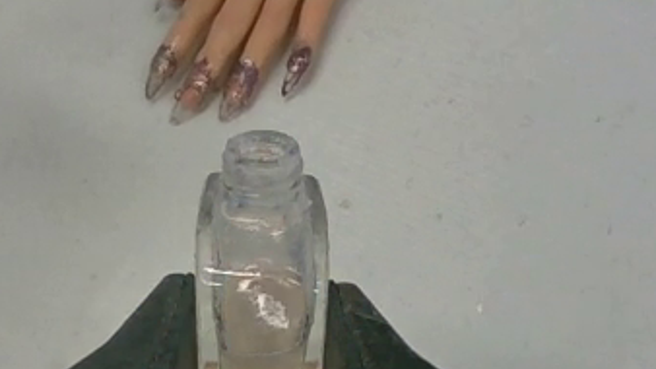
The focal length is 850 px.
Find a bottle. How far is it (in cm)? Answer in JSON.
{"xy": [261, 226], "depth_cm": 12.4}
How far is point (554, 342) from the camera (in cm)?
36.1
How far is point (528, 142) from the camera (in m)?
0.406
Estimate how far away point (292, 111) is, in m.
0.424
